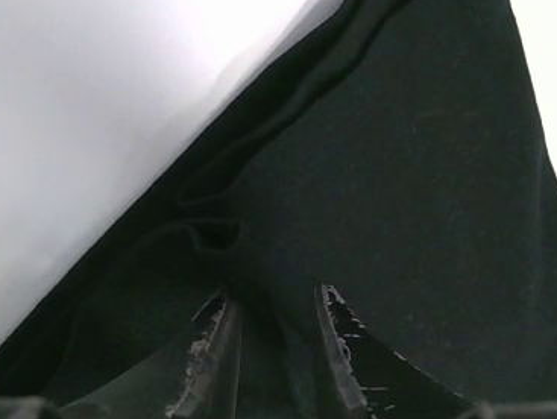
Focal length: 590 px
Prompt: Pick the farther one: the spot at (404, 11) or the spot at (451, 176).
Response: spot at (451, 176)

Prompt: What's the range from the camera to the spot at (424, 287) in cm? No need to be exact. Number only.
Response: 23

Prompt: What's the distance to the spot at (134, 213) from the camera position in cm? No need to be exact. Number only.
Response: 16

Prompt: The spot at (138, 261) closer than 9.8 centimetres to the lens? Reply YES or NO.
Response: NO

